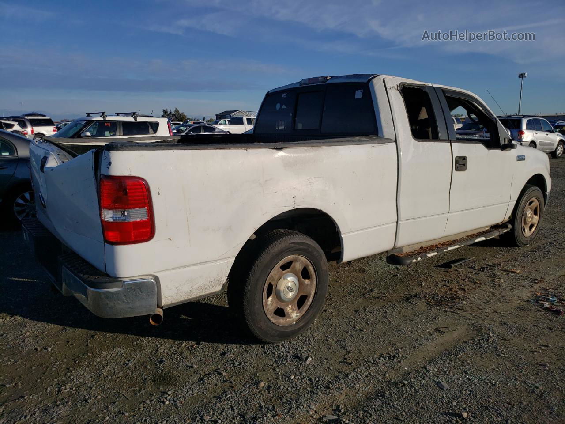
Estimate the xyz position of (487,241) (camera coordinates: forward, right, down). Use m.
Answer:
(6.16, 2.82, 0.41)

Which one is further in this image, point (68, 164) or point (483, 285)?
point (483, 285)

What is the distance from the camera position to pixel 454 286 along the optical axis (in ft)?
14.8

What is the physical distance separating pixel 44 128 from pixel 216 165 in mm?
24286

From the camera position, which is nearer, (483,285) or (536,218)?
(483,285)

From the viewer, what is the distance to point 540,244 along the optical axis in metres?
6.00

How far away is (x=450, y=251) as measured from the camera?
227 inches

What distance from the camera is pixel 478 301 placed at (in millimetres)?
4125

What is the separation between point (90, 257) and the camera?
2.80 m

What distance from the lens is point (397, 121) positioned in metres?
3.91

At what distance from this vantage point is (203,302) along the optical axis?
410cm

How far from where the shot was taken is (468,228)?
187 inches

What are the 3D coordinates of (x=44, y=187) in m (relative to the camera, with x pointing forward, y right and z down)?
(3.45, -1.83, -0.19)

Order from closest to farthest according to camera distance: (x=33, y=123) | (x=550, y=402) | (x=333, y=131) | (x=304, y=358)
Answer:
(x=550, y=402) < (x=304, y=358) < (x=333, y=131) < (x=33, y=123)

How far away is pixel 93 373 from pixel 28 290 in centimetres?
191

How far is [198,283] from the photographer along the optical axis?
286 centimetres

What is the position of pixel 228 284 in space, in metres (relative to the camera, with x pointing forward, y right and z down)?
(3.10, -0.37, 0.50)

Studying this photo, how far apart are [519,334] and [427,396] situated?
1260mm

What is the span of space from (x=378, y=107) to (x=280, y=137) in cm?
140

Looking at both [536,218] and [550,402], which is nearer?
[550,402]

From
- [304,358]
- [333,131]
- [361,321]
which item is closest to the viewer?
[304,358]

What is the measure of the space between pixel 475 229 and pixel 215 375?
3.35 m

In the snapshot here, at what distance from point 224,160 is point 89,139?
319 centimetres
